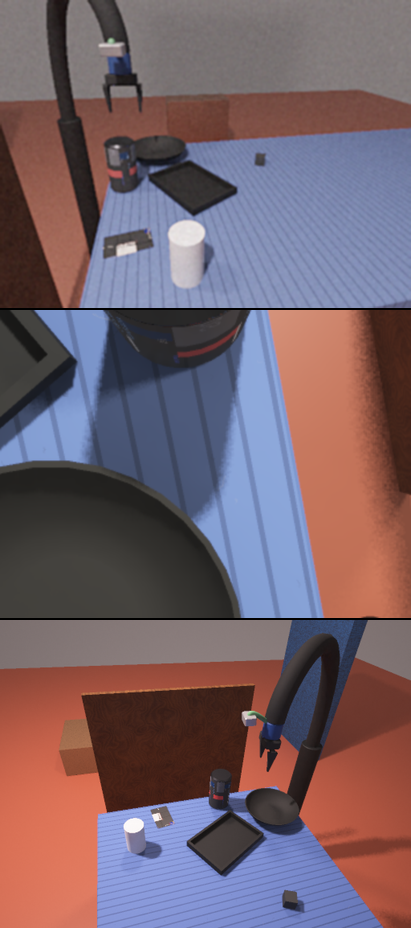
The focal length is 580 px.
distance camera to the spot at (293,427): 43.4 inches.
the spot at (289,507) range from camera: 11.6 inches.
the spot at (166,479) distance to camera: 11.5 inches.
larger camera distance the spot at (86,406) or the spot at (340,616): The spot at (340,616).
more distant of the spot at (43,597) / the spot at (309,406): The spot at (309,406).
